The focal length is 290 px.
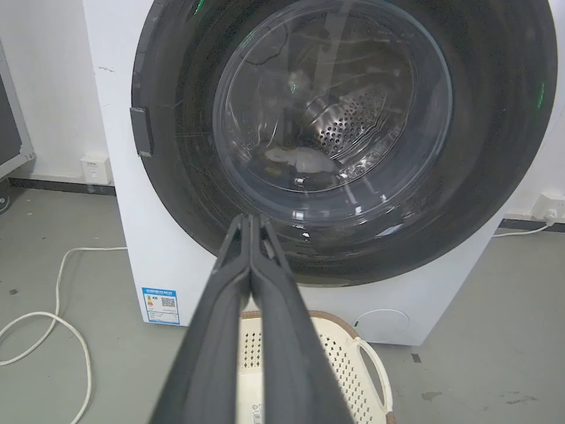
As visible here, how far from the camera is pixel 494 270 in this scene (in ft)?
3.128

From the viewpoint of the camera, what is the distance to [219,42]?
1.066ft

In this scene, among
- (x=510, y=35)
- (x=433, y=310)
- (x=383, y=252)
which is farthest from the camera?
(x=433, y=310)

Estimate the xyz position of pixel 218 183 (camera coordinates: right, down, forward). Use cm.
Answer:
(-9.5, -4.1, 41.4)

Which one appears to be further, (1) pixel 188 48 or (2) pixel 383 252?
(2) pixel 383 252

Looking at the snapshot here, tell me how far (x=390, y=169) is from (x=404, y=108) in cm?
9.1

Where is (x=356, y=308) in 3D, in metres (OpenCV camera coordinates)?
(0.142, 0.189, 0.582)

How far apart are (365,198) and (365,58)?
19.6 centimetres

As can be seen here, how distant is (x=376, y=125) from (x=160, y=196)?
32.7 cm

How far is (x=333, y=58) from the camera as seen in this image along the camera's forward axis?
367mm

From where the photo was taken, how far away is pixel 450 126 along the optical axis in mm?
377

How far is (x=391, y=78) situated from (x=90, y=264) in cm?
85.0

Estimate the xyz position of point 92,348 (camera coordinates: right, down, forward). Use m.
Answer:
(-0.403, 0.291, 0.572)

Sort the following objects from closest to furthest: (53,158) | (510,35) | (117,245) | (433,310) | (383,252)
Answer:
1. (510,35)
2. (383,252)
3. (433,310)
4. (117,245)
5. (53,158)

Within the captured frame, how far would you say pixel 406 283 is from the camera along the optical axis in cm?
54.5

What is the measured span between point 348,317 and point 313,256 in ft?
0.727

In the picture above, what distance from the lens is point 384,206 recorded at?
43.7 centimetres

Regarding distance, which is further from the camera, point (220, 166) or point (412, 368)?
point (412, 368)

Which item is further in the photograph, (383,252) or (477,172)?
(383,252)

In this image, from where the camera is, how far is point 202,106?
1.200 ft

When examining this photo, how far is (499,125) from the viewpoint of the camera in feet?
1.143

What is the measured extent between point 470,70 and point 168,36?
13.38 inches

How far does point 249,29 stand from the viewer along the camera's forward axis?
324 mm
